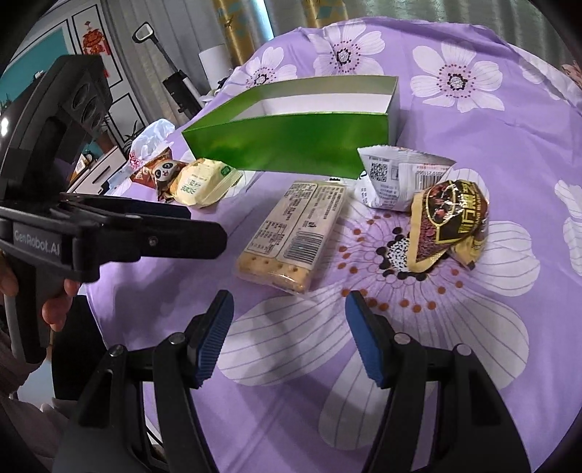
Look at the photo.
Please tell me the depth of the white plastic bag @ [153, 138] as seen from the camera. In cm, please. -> Close to 71.9 cm.
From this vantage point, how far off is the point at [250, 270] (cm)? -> Estimated at 14.9 cm.
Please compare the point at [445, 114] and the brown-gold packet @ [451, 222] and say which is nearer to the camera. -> That's the brown-gold packet @ [451, 222].
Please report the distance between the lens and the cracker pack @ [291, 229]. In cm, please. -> Around 16.0 cm.
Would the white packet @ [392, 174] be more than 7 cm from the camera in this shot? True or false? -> true
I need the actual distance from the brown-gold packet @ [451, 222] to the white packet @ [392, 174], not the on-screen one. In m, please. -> That's roughly 0.051 m.
